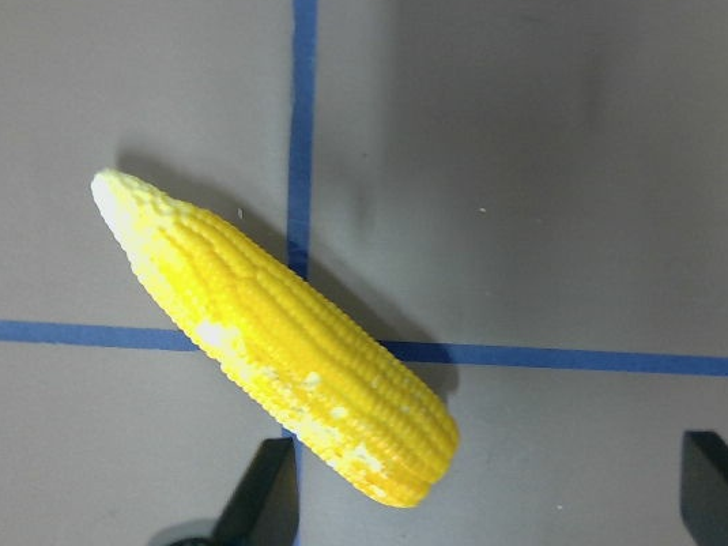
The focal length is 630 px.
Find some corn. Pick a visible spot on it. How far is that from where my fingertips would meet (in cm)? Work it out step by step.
Where the fingertips would meet: pixel (484, 448), depth: about 16.0 cm
Corn: pixel (275, 334), depth: about 25.0 cm
Ahead = object depth - fingertip depth = 25.0 - 16.0 = 9.0 cm
Right of the fingertips: about -7.6 cm
Down from the fingertips: about -1.3 cm
Distance = sqrt(ahead^2 + right^2 + down^2) = sqrt(9.0^2 + (-7.6)^2 + (-1.3)^2) = 11.9 cm
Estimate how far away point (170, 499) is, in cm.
31.2
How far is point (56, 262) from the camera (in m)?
0.28
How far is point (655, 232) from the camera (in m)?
0.30
